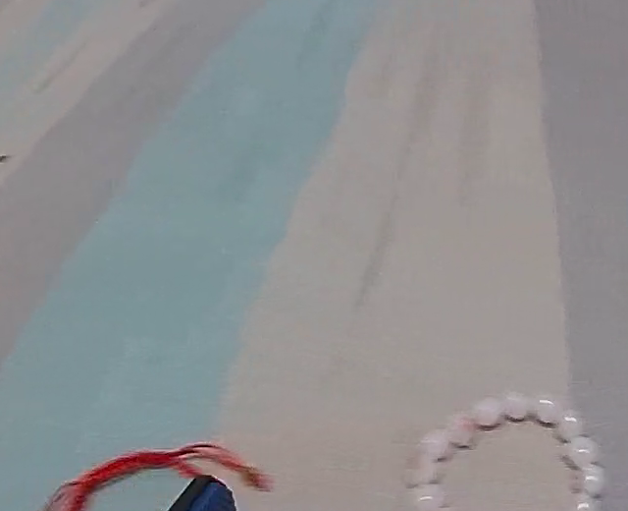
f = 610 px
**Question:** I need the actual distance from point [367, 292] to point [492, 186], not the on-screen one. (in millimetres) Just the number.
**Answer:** 100

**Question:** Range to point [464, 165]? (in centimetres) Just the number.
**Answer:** 34.6

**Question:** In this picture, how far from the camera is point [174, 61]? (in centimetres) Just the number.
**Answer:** 57.0

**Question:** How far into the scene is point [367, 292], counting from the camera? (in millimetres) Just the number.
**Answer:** 287

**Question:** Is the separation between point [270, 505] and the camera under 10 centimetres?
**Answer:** No.

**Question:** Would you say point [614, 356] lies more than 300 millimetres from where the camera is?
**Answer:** No.

